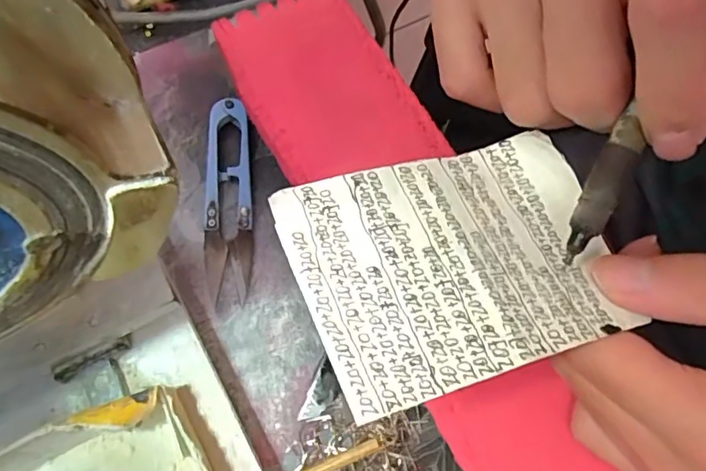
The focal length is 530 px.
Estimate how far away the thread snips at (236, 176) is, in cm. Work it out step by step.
Edges: (219, 100), (219, 309)
Real span ≈ 10.0 cm
Span in pixels = 309 - 100 = 209 px
Distance = focal length × real span / span in pixels = 530 × 10.0 / 209 = 25.4 cm
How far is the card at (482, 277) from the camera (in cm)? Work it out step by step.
Edges: (301, 292), (582, 189)
Real span ≈ 8.9 cm
Span in pixels = √((582 - 301)² + (292 - 189)²) = 299 px
Distance = focal length × real span / span in pixels = 530 × 8.9 / 299 = 15.8 cm
